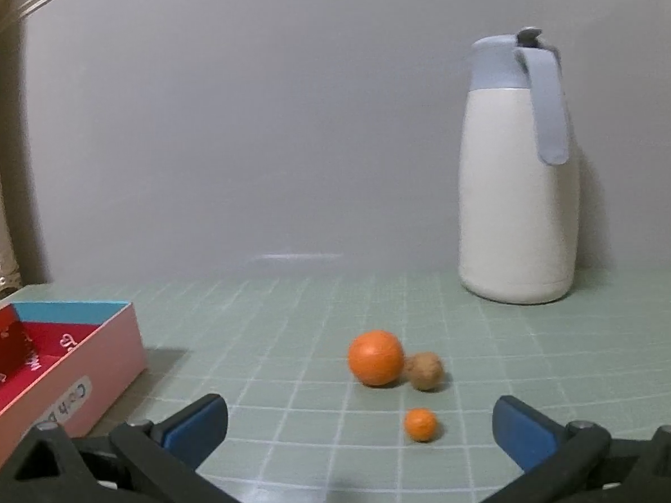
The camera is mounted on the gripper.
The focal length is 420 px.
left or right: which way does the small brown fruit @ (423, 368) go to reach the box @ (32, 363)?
left
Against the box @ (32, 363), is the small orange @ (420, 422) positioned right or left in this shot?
right
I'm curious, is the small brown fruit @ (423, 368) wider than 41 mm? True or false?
false
